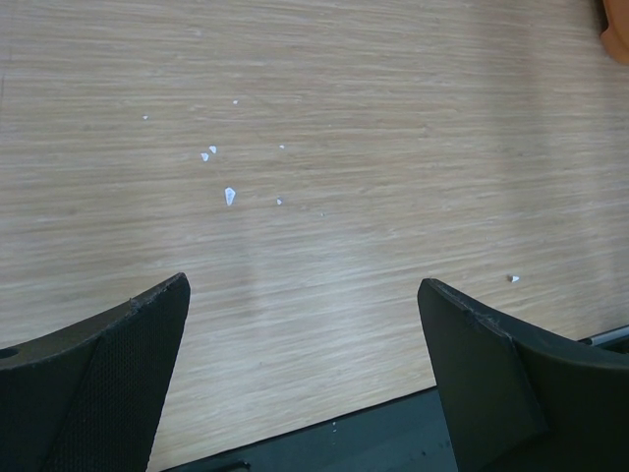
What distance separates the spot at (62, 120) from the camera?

about 31.1 cm

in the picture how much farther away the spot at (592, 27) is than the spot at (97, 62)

about 22.7 cm

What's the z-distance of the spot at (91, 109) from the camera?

about 31.9 cm

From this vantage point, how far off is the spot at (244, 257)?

about 35.2 cm

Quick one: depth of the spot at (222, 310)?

about 34.2 cm

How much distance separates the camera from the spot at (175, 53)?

about 34.6 cm

